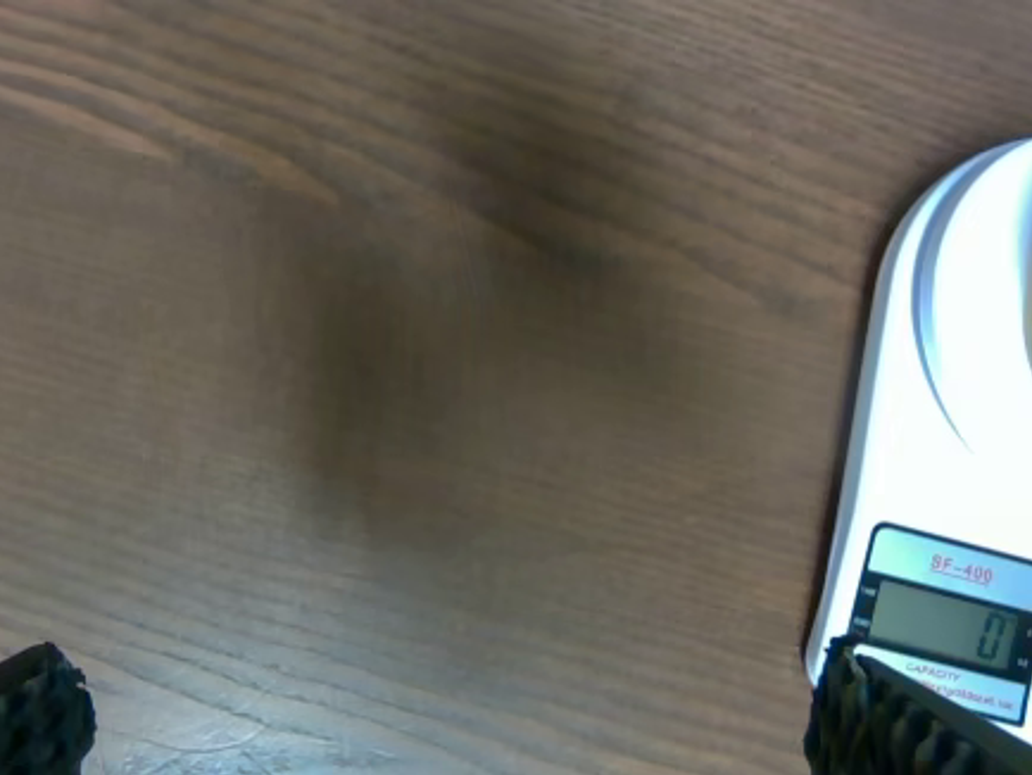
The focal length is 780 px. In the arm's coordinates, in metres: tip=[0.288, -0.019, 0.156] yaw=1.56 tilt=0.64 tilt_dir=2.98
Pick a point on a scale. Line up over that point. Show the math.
Scale: pixel (1014, 583)
Spot straight below the gripper: (392, 617)
Gap right in the image ≈ 0.208 m
Gap up in the image ≈ 0.013 m
Image right, in the arm's axes = (cos(yaw), sin(yaw)) = (cos(1.56), sin(1.56)) = (0.011, 1.000)
Image up, in the arm's axes = (-sin(yaw), cos(yaw)) = (-1.000, 0.011)
Move = gap right * image right + gap up * image up = 0.208 * (0.011, 1.000) + 0.013 * (-1.000, 0.011) = (-0.011, 0.208) m
Target = tip + move = (0.288, -0.019) + (-0.011, 0.208) = (0.277, 0.189) m
Distance to move = sqrt((-0.011)^2 + 0.208^2) = 0.208 m
Lined up to begin with (within 0.02 m)? 0.208 >= 0.02, so no
